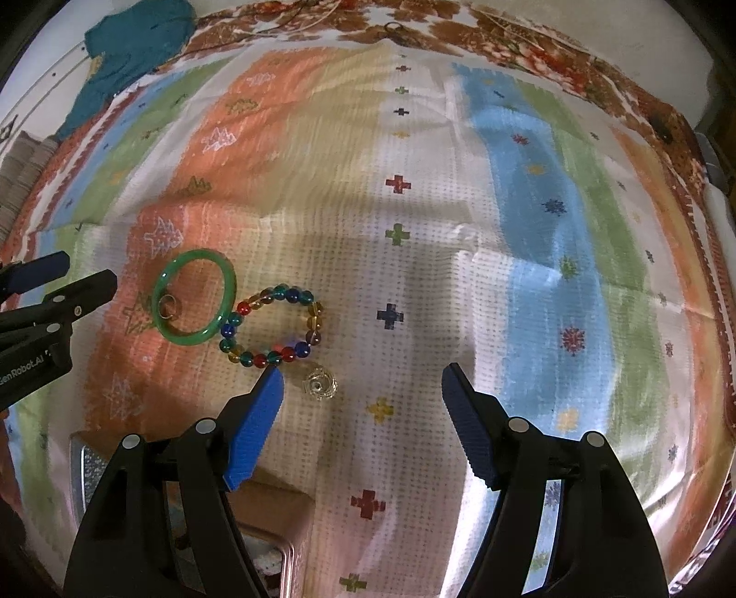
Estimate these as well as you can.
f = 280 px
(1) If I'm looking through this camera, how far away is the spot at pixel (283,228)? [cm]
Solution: 19.1 cm
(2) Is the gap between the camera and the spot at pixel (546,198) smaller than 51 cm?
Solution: yes
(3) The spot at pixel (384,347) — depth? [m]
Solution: 0.167 m
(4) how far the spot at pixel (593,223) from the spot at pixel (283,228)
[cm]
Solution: 29.3 cm
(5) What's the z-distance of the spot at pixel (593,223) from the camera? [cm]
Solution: 21.2 cm
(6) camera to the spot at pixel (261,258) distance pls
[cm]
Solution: 18.8 cm
